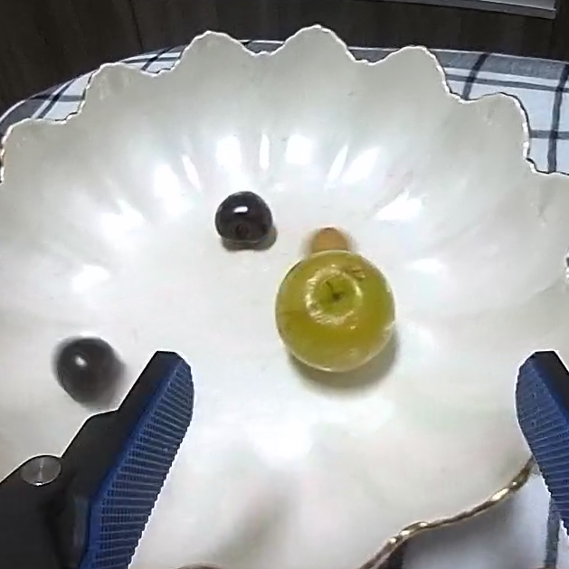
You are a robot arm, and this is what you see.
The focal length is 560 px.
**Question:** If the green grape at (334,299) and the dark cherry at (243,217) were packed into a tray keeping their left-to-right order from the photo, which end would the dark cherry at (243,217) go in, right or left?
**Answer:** left

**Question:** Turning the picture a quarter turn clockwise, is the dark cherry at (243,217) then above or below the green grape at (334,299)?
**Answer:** above

